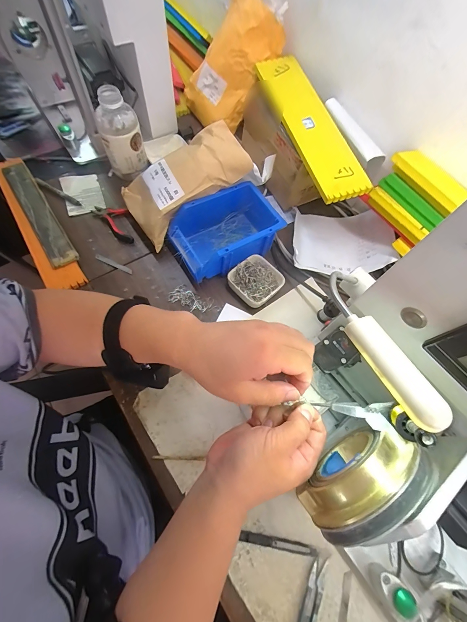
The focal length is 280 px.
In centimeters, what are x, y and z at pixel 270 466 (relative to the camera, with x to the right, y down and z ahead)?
(3.3, 13.9, 24.7)

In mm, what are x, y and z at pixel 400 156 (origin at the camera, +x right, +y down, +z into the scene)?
(252, -234, 417)

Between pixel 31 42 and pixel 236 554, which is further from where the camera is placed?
pixel 31 42

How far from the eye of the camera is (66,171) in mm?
591

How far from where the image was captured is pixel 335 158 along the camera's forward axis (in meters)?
0.463

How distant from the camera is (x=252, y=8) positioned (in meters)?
0.508

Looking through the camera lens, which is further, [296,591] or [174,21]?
[174,21]

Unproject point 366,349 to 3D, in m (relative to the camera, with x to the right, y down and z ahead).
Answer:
(0.095, 0.028, 0.197)

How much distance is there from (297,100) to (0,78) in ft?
2.458

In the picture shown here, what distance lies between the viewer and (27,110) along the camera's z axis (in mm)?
648

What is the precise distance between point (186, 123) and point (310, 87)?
12.73 inches

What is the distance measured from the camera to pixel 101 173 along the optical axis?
23.65 inches

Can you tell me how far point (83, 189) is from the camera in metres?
0.576

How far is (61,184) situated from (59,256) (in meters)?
0.195

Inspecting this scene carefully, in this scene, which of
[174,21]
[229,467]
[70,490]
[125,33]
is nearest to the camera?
[229,467]

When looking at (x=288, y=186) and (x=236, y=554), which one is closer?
(x=236, y=554)

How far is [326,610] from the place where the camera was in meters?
0.335

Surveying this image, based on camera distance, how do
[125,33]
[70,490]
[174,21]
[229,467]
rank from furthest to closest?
[174,21] > [125,33] > [70,490] > [229,467]

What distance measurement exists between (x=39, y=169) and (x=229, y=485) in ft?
2.316

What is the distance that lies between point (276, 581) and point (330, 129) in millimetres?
682

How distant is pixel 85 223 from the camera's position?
542 millimetres

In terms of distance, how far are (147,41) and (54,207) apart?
1.133ft

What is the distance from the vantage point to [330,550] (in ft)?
1.170
